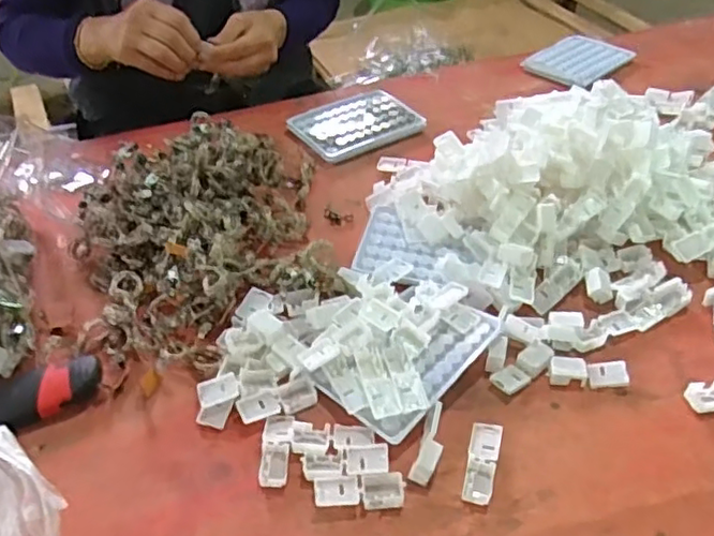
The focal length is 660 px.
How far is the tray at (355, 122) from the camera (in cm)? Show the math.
Opposite edges: (286, 124), (425, 119)
Real size ≈ 15.6 cm
Apparent size = √((425 − 286)² + (124 − 119)²) = 139 px
Depth = focal length × real size ÷ apparent size = 660 × 15.6 ÷ 139 = 74.1 cm
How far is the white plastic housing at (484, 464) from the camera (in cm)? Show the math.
Opposite edges: (488, 423), (474, 505)
Real size ≈ 5.3 cm
Apparent size = √((488 − 474)² + (505 − 423)²) = 83 px
Depth = focal length × real size ÷ apparent size = 660 × 5.3 ÷ 83 = 42.1 cm
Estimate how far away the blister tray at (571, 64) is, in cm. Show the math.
Opposite edges: (521, 66), (635, 54)
Real size ≈ 14.9 cm
Apparent size = √((635 − 521)² + (66 − 54)²) = 115 px
Depth = focal length × real size ÷ apparent size = 660 × 14.9 ÷ 115 = 85.5 cm
